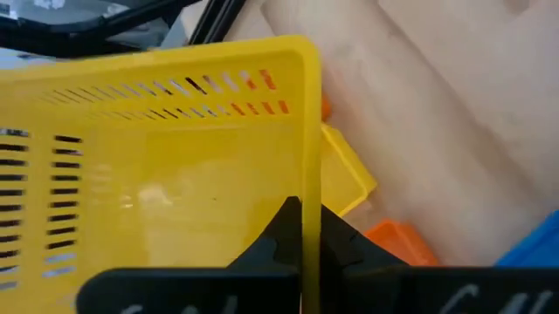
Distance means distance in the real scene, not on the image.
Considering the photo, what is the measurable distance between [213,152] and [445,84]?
24.6 centimetres

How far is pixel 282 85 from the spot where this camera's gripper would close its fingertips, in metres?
0.049

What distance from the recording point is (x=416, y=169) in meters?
0.303

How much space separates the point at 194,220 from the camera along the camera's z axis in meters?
0.156

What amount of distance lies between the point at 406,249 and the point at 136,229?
0.883 ft

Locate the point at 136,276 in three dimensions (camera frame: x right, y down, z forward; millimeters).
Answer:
(-17, 14, 34)

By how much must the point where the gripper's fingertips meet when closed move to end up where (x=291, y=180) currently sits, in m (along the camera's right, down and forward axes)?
(-0.004, -0.008, 0.037)

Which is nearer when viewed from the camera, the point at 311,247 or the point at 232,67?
the point at 311,247

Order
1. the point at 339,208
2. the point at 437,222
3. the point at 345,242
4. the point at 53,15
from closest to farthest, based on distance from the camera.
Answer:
the point at 345,242 < the point at 437,222 < the point at 339,208 < the point at 53,15

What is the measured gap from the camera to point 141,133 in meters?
0.167

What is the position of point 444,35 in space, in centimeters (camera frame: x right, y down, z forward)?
(16.5, -12.4, 27.8)

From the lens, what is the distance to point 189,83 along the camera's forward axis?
113mm

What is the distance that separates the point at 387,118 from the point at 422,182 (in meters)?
0.081

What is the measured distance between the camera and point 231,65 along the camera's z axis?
10.0cm

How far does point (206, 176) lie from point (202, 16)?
0.523 metres

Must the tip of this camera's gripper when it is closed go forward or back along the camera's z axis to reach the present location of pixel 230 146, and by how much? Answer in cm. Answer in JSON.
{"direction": "forward", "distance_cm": 4.6}

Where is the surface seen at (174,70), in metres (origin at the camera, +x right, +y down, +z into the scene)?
(-0.038, -0.033, 0.104)

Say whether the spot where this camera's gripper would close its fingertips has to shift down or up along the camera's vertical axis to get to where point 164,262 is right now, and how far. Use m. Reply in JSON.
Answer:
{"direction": "down", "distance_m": 0.038}

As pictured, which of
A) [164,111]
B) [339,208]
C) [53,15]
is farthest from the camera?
[53,15]

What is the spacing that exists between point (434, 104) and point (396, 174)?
8.4 centimetres

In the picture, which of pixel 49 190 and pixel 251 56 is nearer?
pixel 251 56

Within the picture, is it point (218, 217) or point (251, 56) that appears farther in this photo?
point (218, 217)

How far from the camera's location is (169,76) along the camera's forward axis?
0.109m

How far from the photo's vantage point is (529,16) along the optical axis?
23.3 centimetres

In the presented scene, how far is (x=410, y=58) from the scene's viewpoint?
0.302 m

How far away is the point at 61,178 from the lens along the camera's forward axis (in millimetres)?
155

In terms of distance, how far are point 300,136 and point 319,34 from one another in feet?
0.956
